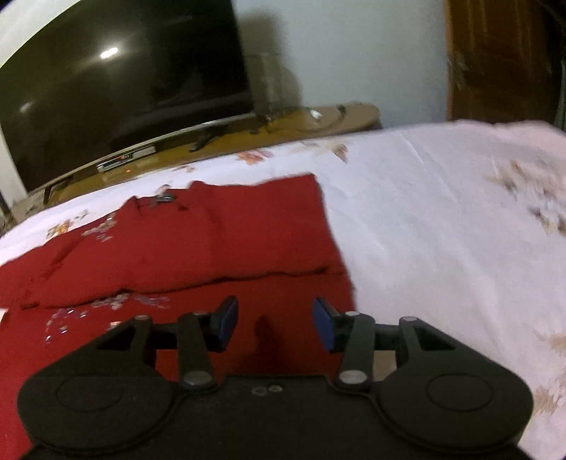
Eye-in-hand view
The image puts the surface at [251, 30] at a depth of 831 millimeters.
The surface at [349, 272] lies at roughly 216 millimeters from the camera.
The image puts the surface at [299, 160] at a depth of 412 millimeters.
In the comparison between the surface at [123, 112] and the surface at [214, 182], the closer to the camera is the surface at [214, 182].
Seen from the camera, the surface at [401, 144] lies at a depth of 423 millimeters.
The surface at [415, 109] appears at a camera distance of 1084 millimeters.
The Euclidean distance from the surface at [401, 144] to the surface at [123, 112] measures 902 millimeters.
